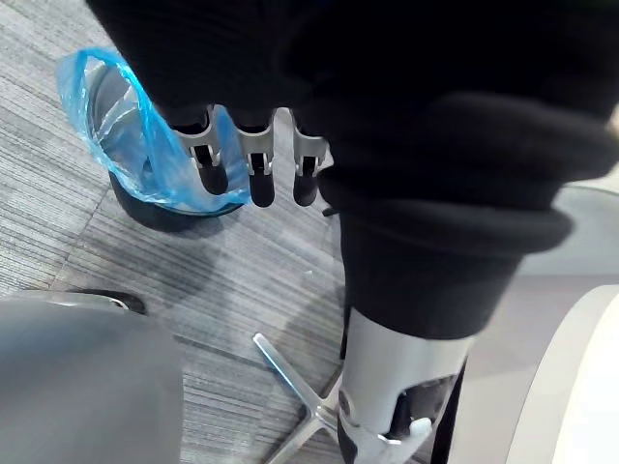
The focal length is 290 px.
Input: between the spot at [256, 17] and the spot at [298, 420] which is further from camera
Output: The spot at [298, 420], it's more distant.
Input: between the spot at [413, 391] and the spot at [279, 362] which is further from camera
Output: The spot at [279, 362], it's more distant.
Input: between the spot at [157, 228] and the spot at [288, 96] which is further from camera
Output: The spot at [157, 228], it's more distant.
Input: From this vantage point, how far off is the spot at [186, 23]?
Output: About 0.051 m from the camera.
